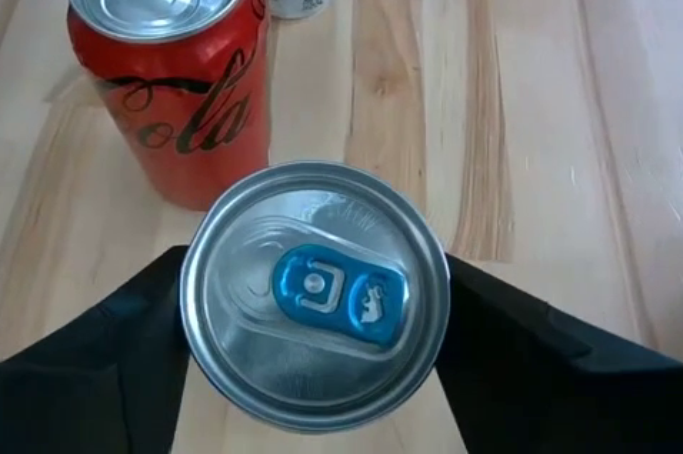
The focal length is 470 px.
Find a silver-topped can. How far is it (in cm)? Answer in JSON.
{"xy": [313, 281], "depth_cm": 8.9}
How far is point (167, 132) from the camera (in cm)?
15.9
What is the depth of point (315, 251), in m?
0.090
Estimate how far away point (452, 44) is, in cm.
27.8
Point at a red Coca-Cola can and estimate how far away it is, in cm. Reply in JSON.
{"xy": [167, 12], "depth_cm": 13.1}
